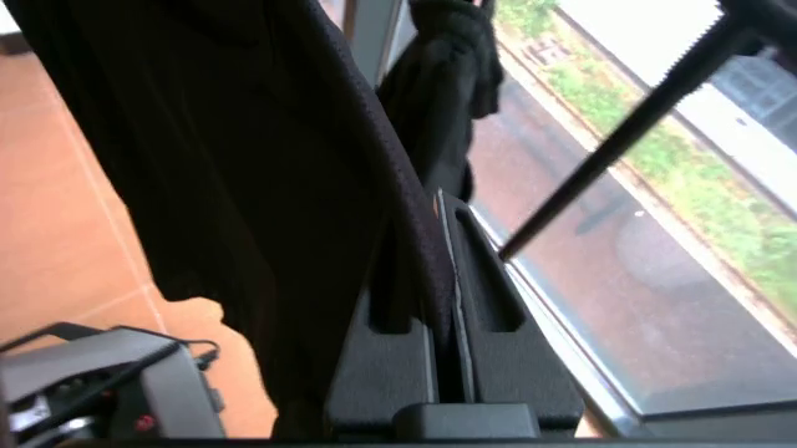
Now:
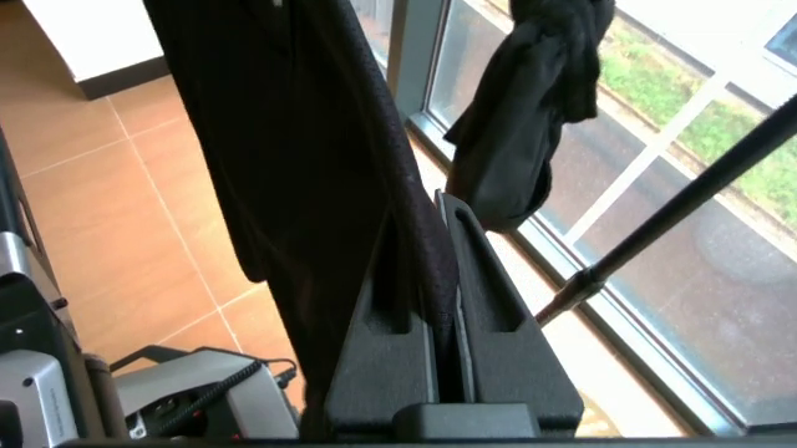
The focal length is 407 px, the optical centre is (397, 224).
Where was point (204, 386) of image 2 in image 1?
[116, 366]
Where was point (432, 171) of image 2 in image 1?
hidden
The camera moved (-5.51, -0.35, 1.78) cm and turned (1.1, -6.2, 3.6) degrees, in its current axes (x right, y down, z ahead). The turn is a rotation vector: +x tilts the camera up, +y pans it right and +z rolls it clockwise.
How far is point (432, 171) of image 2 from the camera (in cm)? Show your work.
In image 1: hidden, so can't triangulate
Depth ≈ 160.1 cm
